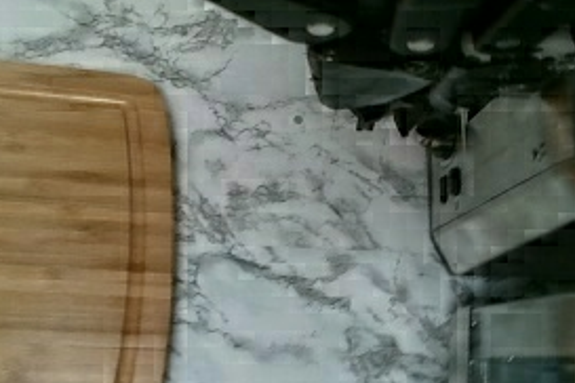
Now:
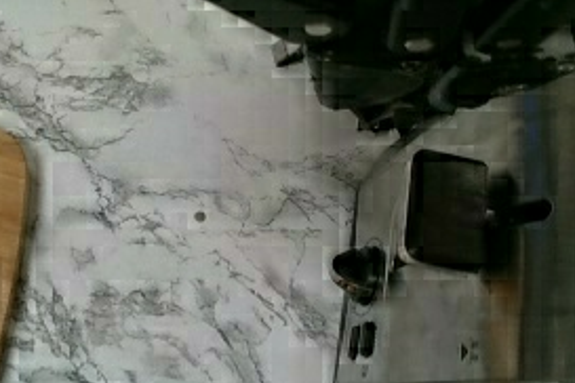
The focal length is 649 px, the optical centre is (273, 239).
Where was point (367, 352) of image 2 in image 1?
[456, 192]
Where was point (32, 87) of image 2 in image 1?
[148, 40]
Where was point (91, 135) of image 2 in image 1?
[201, 70]
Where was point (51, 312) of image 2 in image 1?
[201, 211]
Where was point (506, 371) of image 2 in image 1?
[568, 153]
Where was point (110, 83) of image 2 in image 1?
[206, 25]
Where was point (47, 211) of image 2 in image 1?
[181, 135]
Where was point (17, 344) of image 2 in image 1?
[182, 238]
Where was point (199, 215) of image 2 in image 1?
[297, 119]
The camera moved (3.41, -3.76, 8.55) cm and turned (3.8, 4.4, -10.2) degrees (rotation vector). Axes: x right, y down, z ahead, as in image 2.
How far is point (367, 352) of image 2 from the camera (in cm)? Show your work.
Same point in image 1: (456, 192)
Lens distortion: small
Without the rotation = (456, 192) rotated by (-3.8, -4.4, 10.2) degrees = (405, 263)
Shift in y = 263 - 352 = -89 px
Pixels from centre = 263 - 239 = 24 px
Depth = (focal length · move down - pixels from centre · move ahead) / shift = (649 · (-3.76) - 24 · 8.55) / (-89) = (-2440.24 - 205.2) / (-89) = -2645.44 / (-89) = 29.7 cm
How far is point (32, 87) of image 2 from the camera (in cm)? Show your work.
Same point in image 1: (148, 40)
Lens distortion: small
Without the rotation = (148, 40) rotated by (-3.8, -4.4, 10.2) degrees = (132, 60)
Shift in x = 132 - 32 = 100 px
Pixels from centre = 132 - 273 = -141 px
Depth = (focal length · move right - pixels from centre · move ahead) / shift = (649 · 3.41 - (-141) · 8.55) / 100 = (2213.09 - (-1205.55)) / 100 = 3418.64 / 100 = 34.2 cm
